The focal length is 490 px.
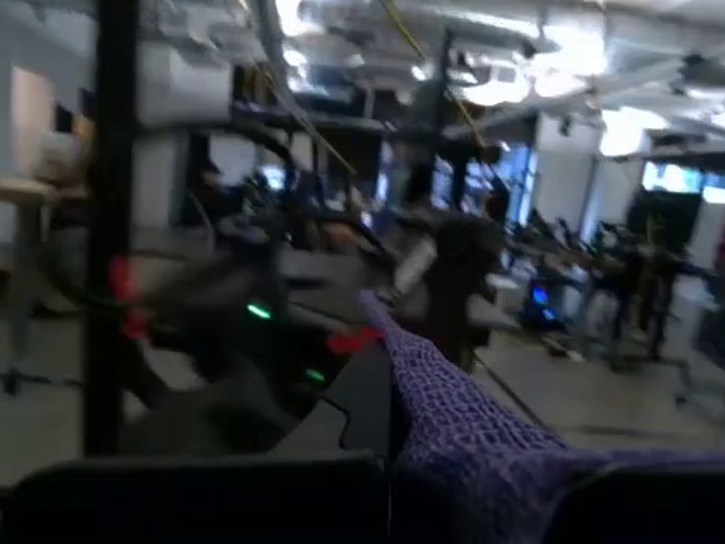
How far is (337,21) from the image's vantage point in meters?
4.37

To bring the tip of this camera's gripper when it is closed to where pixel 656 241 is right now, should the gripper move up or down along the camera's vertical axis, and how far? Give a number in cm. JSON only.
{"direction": "up", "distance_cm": 26.4}

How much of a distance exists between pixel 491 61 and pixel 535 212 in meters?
1.56

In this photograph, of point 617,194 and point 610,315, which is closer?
point 610,315

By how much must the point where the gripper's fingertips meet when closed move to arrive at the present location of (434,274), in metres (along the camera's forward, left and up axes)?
(0.375, -0.064, 0.017)

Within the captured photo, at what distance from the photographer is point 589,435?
2835mm

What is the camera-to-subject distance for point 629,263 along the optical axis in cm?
417.7

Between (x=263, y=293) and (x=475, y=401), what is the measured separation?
19.5cm

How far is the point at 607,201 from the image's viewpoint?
197.12 inches

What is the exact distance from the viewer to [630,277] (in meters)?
4.19

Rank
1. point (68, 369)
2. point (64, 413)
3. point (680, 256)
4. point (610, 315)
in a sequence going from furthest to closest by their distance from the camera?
1. point (610, 315)
2. point (680, 256)
3. point (68, 369)
4. point (64, 413)

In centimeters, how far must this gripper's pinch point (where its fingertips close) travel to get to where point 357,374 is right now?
2.7

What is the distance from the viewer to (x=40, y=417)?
84.75 inches

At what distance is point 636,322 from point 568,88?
88.76 inches

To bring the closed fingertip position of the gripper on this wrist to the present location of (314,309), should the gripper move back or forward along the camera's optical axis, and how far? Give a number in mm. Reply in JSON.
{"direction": "forward", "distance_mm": 230}

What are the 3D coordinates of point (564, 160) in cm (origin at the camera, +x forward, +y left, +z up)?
(507.1, -204.5, 112.8)

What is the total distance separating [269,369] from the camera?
0.834ft

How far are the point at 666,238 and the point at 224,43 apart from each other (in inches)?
171.95

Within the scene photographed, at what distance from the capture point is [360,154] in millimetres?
4637

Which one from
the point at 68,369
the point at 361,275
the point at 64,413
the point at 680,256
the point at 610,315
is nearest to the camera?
the point at 361,275

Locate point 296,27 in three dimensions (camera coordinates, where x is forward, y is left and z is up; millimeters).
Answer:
(4418, 600, 2211)

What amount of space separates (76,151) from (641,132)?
4982 millimetres

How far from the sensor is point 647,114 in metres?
4.93

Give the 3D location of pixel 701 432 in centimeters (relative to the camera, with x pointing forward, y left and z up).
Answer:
(306.1, -207.1, -98.5)

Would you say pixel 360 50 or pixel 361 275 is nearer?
pixel 361 275

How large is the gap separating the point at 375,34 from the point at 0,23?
3.27 meters
